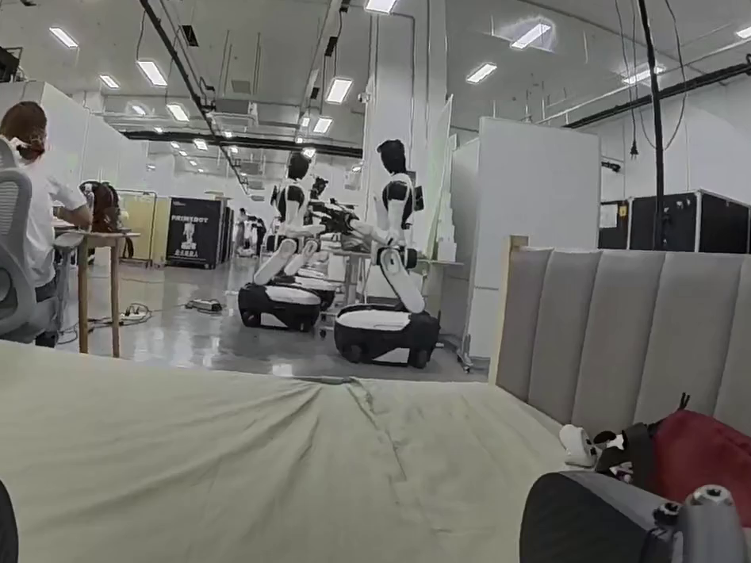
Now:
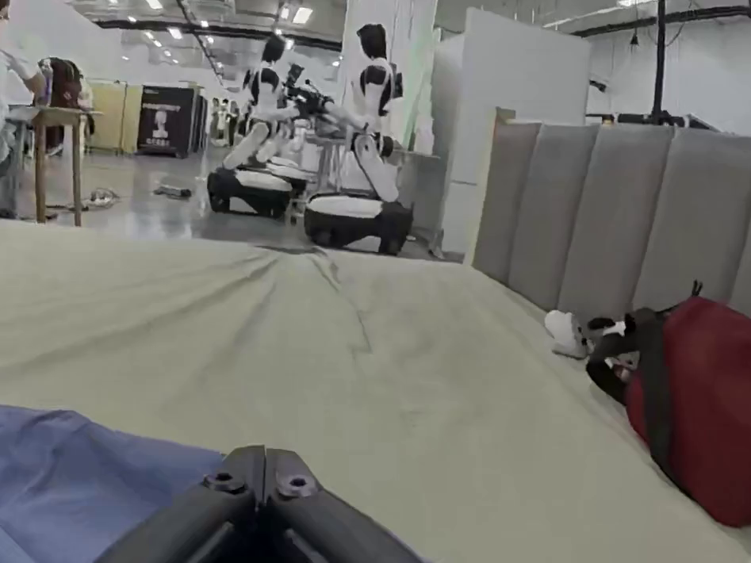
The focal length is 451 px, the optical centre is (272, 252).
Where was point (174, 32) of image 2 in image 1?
[199, 142]
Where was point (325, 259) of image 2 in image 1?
[361, 390]
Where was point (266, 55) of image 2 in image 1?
[292, 172]
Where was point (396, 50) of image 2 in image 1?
[414, 157]
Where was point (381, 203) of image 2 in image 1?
[408, 315]
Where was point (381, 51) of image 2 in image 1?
[401, 165]
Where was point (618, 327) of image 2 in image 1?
[617, 441]
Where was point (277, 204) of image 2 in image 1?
[307, 318]
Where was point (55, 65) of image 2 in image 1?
[95, 190]
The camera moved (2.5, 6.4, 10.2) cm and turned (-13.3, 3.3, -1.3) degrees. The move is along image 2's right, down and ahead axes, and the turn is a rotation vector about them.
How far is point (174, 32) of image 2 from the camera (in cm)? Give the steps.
In image 1: (199, 142)
Lens distortion: too large to triangulate
Depth by eye ≈ 712.2 cm
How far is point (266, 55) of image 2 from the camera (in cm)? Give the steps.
In image 1: (292, 172)
Lens distortion: too large to triangulate
Depth by eye ≈ 358.0 cm
